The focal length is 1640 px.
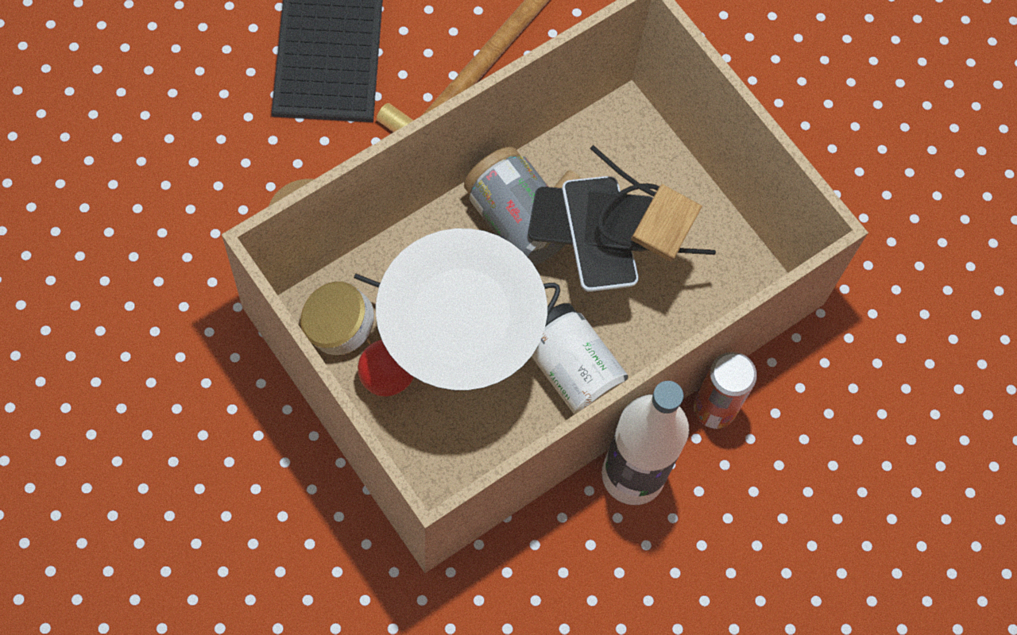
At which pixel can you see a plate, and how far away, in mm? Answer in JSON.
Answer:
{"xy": [461, 309], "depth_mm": 1874}

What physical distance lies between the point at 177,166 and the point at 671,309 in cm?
64.8

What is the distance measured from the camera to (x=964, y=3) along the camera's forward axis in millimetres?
2221

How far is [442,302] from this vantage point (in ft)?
6.158

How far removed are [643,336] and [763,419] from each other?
6.96 inches

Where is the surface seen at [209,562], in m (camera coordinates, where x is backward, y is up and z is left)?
(-1.900, -0.283, 0.346)

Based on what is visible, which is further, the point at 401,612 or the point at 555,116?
the point at 555,116

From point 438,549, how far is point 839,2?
0.939 meters

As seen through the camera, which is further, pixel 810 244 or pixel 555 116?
pixel 555 116

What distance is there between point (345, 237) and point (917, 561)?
2.574 ft

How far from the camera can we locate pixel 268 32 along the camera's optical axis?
215.4 centimetres

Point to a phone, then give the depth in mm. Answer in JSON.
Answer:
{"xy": [615, 218], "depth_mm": 1954}

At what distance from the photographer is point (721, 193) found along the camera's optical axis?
2.098 metres

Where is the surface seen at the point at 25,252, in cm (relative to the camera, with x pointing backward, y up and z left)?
(-202.6, 8.0, 59.5)

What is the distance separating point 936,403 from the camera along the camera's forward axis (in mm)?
2012

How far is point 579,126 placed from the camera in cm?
212.3

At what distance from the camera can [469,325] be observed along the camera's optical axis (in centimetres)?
186.8

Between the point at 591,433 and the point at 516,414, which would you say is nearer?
the point at 591,433

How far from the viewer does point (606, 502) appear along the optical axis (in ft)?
6.391
